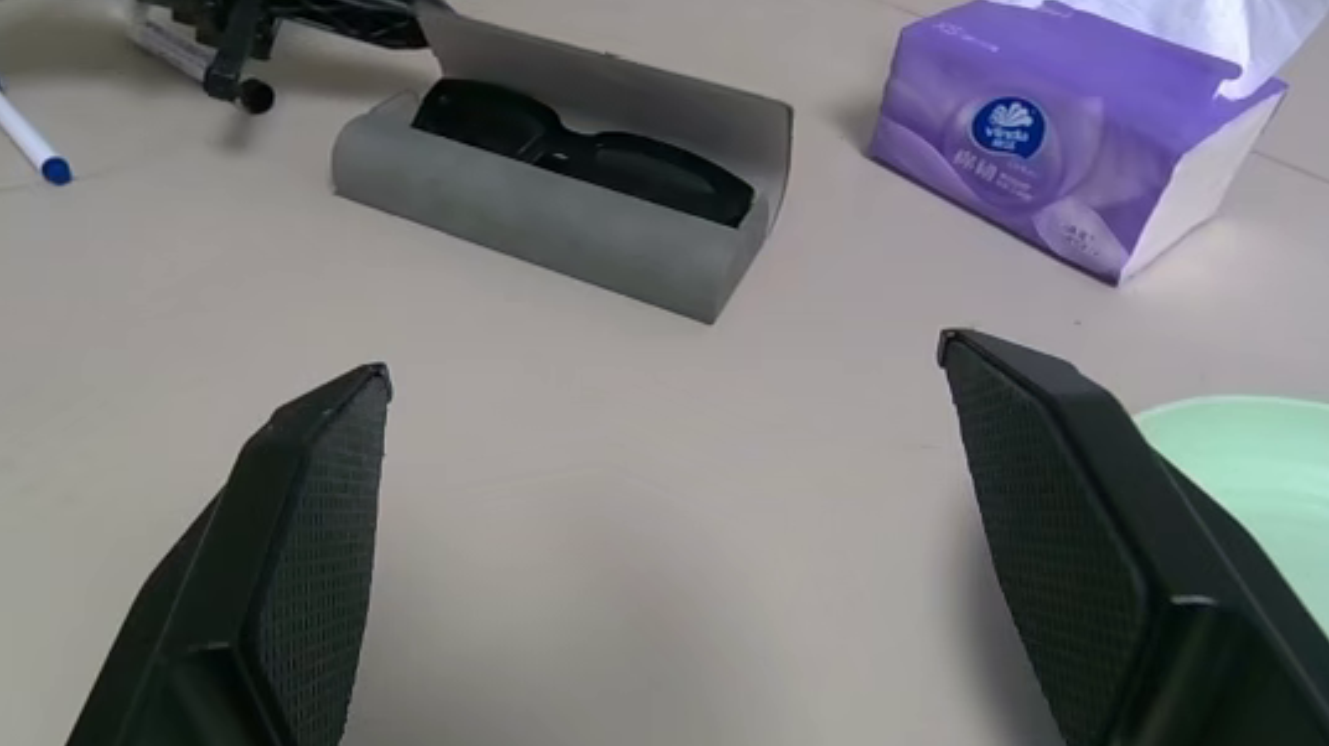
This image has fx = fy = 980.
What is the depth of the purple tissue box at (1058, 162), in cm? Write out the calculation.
Real size ≈ 9.1 cm
Opposite edges: (1031, 240), (1108, 21)
Apparent size = √((1108 − 1031)² + (240 − 21)²) = 232 px
Distance = focal length × real size ÷ apparent size = 980 × 9.1 ÷ 232 = 38.4 cm
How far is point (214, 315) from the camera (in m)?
0.310
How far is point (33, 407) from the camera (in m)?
0.273
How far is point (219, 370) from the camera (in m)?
0.292
